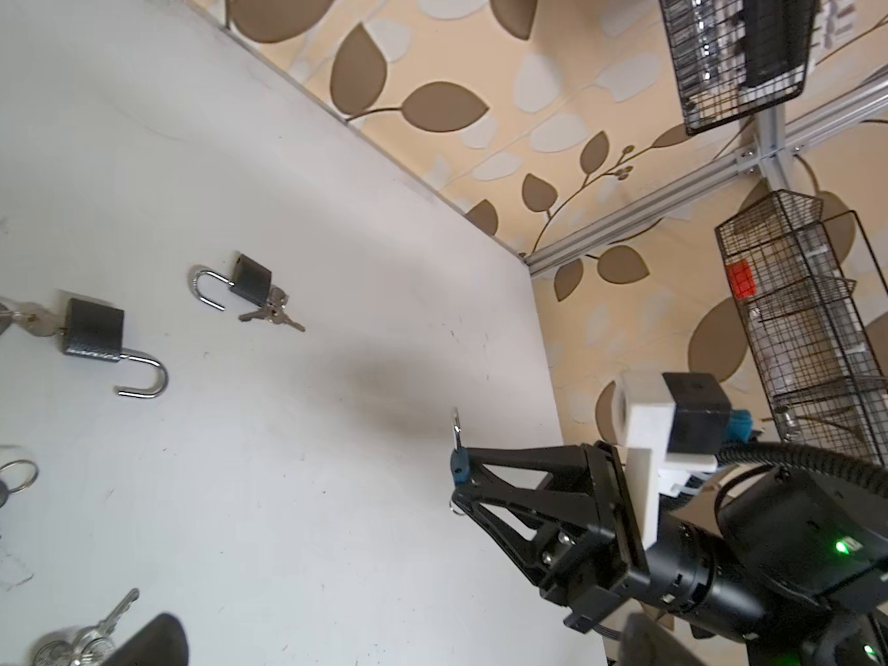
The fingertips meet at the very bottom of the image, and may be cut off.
the key near [92, 644] vertical offset from gripper line, gripper frame = 13.2 cm down
TCP approach distance the key near [92, 644] = 9.3 cm
the key near [92, 644] lateral side vs the fingertips = left
